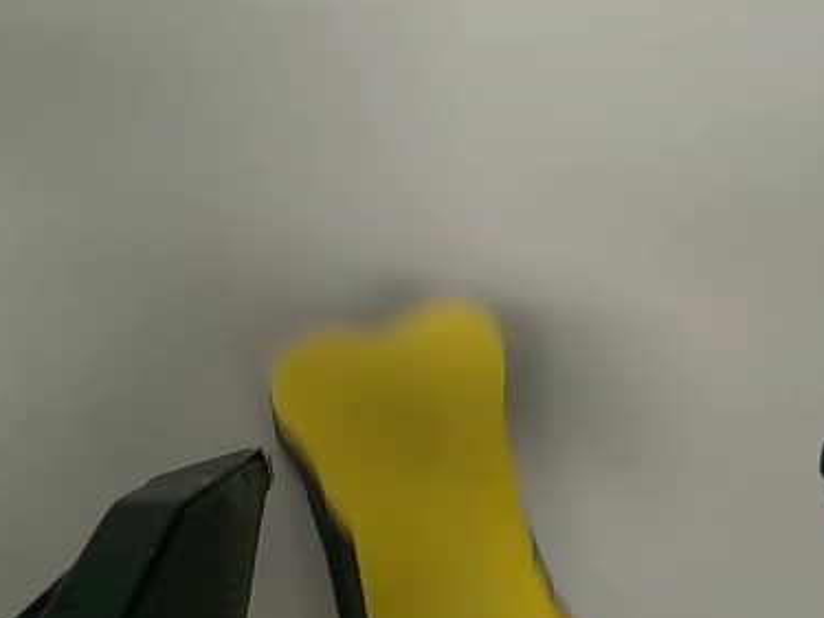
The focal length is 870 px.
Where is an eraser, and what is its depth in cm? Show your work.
Location: (433, 542)
Opposite edges: (332, 573), (525, 520)
Span in the image = sqrt((525 - 332)**2 + (573 - 520)**2) = 200 px
Physical span ~ 3.4 cm
Depth = focal length * physical span / span in the image = 870 * 3.4 / 200 = 14.8 cm
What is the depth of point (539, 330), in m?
0.159
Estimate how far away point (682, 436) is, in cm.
16.2
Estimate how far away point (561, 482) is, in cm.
15.3
